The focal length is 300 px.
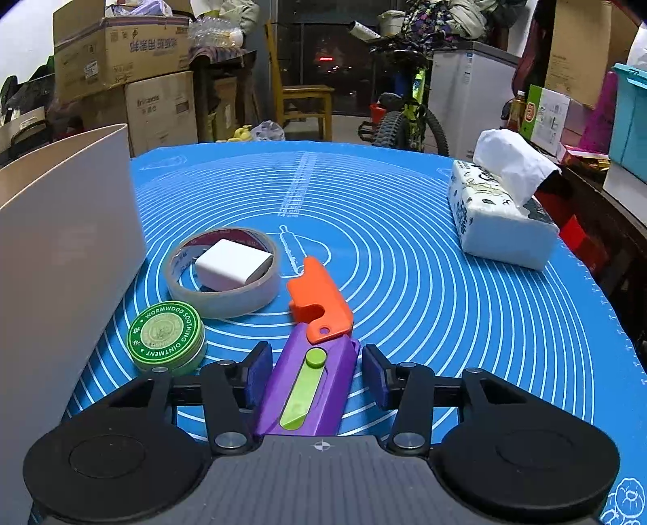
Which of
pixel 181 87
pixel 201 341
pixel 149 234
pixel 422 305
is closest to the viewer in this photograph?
pixel 201 341

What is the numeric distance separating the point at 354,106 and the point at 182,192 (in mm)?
3057

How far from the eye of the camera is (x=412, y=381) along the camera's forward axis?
85 millimetres

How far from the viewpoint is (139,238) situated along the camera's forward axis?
0.679 feet

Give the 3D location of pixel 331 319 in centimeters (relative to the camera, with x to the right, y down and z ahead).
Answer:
(0.4, 1.7, 14.2)

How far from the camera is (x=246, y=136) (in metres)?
1.513

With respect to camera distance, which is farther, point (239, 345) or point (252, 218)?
point (252, 218)

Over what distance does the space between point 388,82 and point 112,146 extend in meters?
3.214

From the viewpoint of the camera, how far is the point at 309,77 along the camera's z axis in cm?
254.7

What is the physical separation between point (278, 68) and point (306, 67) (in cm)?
119.4

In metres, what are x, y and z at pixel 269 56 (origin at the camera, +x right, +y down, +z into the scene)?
(-0.363, -1.555, 1.602)

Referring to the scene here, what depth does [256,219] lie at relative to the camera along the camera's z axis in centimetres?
28.8

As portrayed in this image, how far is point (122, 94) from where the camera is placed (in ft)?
2.044

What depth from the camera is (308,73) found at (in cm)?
251.9

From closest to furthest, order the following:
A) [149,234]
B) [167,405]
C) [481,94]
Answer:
[167,405] < [149,234] < [481,94]

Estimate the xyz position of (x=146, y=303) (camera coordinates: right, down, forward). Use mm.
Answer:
(-129, 14, 195)

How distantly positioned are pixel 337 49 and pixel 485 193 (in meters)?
3.103

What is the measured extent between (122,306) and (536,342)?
30.7cm

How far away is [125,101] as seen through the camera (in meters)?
0.640

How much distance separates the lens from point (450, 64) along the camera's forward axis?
1154 mm

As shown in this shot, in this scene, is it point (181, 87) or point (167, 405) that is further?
point (181, 87)

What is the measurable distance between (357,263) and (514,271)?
0.149 meters

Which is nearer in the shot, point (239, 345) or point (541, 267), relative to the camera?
point (239, 345)
